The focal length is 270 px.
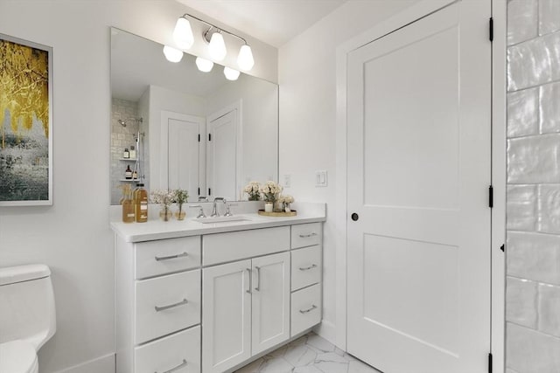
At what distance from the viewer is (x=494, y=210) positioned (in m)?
1.21

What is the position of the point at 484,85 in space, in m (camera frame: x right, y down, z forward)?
(0.94, -0.47, 1.25)

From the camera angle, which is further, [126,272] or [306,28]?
[306,28]

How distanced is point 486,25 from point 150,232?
5.90 feet

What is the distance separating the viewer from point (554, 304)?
351 mm

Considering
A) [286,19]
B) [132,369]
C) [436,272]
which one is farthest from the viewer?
[286,19]

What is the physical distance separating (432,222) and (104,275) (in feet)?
6.05

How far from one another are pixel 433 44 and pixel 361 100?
1.55 feet

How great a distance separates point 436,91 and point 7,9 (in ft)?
7.10

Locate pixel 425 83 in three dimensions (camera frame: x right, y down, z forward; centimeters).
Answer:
(79, -56, 147)

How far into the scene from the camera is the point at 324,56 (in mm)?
2027

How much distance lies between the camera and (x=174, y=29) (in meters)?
1.83

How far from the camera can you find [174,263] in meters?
1.30

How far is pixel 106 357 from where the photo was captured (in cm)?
154

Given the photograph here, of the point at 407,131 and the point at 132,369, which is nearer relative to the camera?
the point at 132,369

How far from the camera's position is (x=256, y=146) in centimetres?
232

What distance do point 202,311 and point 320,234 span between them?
0.98m

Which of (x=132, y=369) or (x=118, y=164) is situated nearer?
(x=132, y=369)

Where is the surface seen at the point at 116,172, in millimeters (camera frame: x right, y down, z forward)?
(-970, -83, 1611)

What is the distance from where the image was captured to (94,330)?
152 centimetres

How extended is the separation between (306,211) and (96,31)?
1.75 metres

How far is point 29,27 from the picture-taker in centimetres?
136

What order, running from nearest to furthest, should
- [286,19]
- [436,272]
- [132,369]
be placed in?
[132,369]
[436,272]
[286,19]
